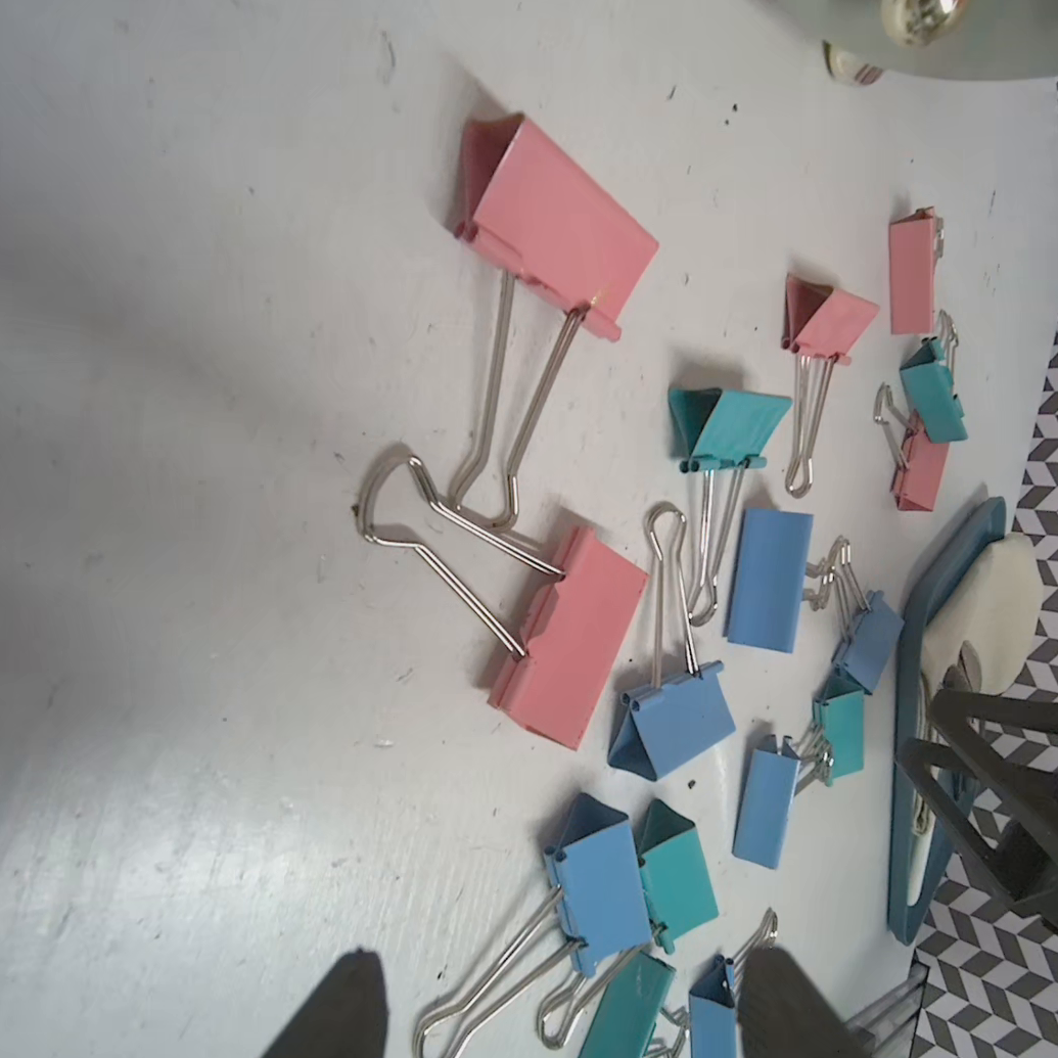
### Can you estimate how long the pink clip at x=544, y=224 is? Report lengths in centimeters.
Approximately 5.2 cm.

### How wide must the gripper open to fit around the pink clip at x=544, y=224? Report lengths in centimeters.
3.0 cm, roughly.

